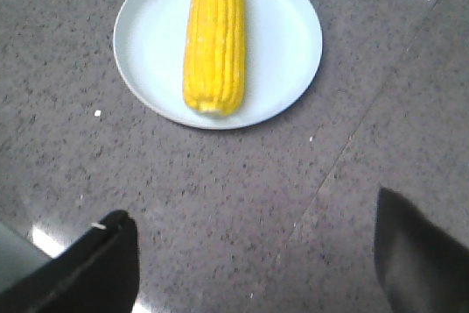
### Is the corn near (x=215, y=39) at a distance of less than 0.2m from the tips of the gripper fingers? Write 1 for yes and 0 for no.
0

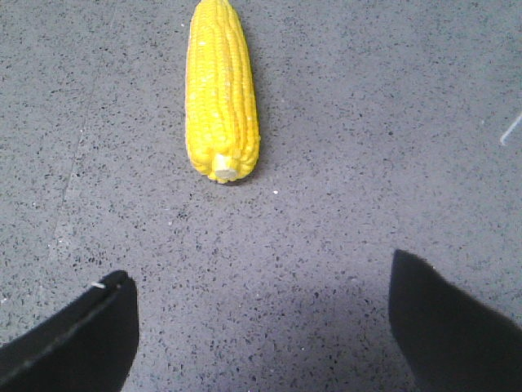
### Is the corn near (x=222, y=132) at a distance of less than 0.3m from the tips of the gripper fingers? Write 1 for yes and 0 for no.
1

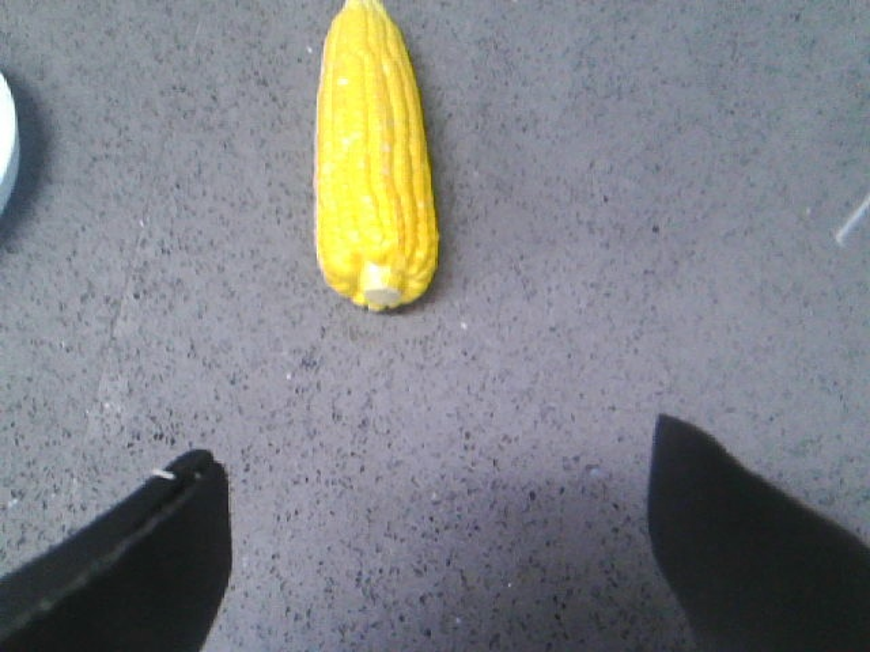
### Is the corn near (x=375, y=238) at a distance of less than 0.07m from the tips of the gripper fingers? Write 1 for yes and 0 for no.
0

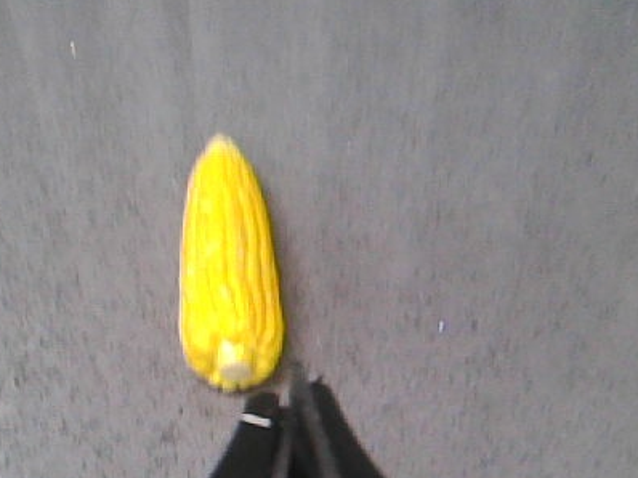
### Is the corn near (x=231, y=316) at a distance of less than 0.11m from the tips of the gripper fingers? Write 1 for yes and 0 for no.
0

